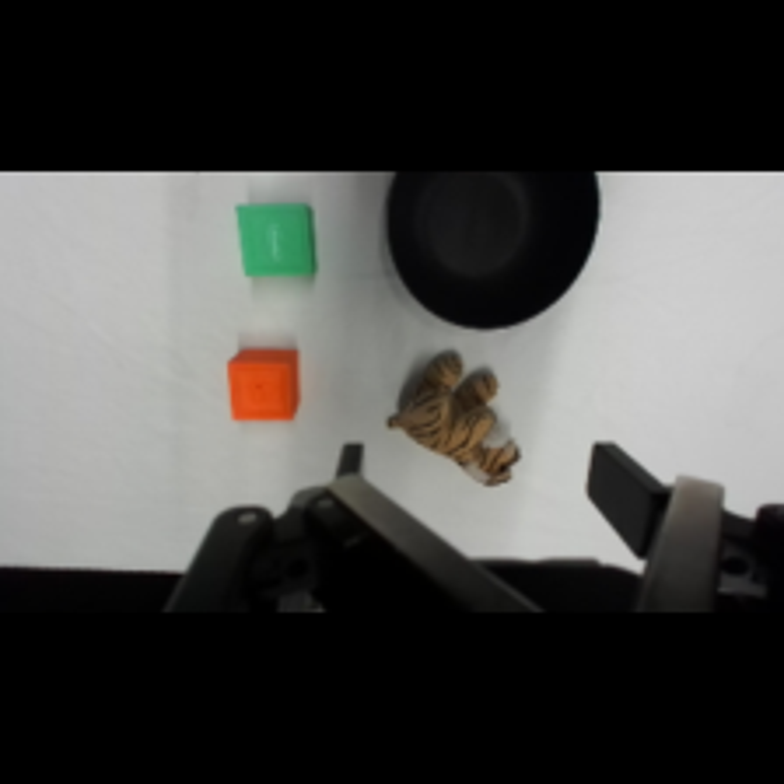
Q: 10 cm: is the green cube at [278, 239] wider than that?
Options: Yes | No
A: No
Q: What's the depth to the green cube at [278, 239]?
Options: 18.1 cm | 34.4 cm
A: 34.4 cm
